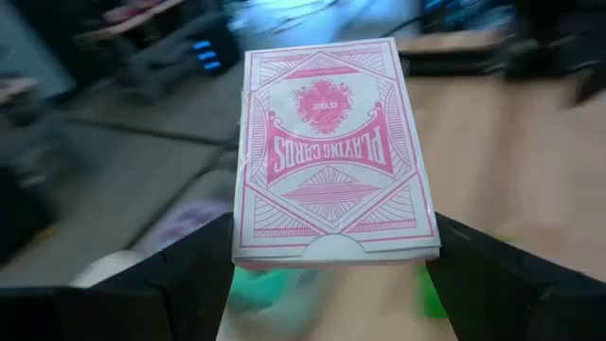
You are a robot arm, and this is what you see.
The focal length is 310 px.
> Would you mind estimating how wide the pack at (x=330, y=151) is? Measure in cm.
That'd be about 6.5 cm.
> Quick one: depth of the pack at (x=330, y=151)? Measure in cm.
The camera is 10.9 cm from the pack at (x=330, y=151).
